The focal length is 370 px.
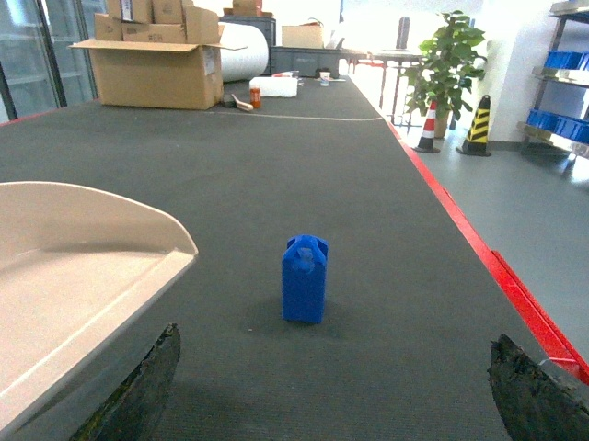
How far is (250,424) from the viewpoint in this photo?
0.303m

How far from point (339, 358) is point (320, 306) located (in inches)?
2.31

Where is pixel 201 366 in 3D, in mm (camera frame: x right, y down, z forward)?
(-99, 134, 353)

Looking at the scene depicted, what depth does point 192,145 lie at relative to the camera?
1049 millimetres

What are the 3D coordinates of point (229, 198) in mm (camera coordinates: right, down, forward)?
(-146, -57, 724)

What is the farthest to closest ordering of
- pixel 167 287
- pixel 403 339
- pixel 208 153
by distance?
pixel 208 153 > pixel 403 339 > pixel 167 287

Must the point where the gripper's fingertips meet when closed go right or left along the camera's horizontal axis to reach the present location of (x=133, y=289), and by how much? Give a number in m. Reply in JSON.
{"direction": "left", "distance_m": 0.134}

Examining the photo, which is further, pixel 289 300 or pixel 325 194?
pixel 325 194

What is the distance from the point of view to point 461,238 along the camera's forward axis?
60.3 centimetres

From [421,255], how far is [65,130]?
1195 millimetres

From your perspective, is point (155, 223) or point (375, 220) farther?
point (375, 220)

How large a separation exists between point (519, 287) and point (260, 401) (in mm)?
372

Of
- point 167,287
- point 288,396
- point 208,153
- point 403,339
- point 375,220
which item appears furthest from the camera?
point 208,153

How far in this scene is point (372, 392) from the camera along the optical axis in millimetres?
332

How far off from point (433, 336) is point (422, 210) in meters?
0.346

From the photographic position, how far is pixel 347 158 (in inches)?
37.92

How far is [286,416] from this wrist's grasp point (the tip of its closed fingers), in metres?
0.250

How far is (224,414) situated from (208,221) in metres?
0.380

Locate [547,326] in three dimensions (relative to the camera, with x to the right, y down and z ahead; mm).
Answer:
(227, 93, 344)

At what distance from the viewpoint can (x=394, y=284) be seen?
48.2 cm

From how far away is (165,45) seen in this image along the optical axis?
137.6 centimetres

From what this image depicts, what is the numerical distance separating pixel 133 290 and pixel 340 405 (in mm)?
197

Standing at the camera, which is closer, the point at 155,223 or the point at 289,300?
the point at 155,223

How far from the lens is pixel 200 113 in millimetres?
1474

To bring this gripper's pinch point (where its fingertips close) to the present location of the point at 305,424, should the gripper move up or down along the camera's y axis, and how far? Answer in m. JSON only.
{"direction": "down", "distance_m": 0.140}

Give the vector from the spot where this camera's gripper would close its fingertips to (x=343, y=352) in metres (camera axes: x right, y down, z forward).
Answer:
(0.031, 0.103, 0.270)

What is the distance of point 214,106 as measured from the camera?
1634 millimetres
